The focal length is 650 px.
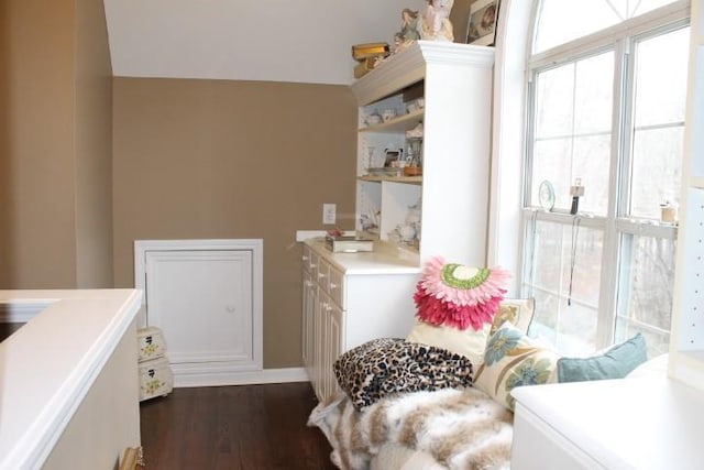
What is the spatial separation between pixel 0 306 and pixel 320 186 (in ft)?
8.88

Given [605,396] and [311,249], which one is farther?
[311,249]

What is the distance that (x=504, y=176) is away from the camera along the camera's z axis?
2.86 metres

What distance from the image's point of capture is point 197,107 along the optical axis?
13.3 feet

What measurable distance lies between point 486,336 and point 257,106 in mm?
2292

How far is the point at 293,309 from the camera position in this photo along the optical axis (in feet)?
14.0

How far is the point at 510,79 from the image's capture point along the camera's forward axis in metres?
2.81

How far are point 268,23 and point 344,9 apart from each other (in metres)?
0.45

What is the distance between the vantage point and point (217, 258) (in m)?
4.15

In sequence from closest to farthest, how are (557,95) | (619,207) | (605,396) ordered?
(605,396) < (619,207) < (557,95)

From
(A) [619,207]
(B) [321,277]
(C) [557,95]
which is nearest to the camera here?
(A) [619,207]

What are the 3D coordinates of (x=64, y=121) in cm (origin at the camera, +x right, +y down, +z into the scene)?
(-128, -50, 288)

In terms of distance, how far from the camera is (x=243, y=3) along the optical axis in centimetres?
366

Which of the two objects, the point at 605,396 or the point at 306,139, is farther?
the point at 306,139

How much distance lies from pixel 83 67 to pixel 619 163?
2.39 m

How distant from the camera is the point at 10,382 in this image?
0.97 m

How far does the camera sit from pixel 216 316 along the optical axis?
13.8ft

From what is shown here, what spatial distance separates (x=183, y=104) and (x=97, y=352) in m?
3.09

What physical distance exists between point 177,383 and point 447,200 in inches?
88.1

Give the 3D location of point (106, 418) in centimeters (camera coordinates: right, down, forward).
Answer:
(-52, 39, 137)

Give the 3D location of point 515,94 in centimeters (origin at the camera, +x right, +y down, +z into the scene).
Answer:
(71, -61, 283)

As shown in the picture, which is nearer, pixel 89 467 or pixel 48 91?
pixel 89 467

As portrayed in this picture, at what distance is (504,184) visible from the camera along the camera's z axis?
2867 millimetres
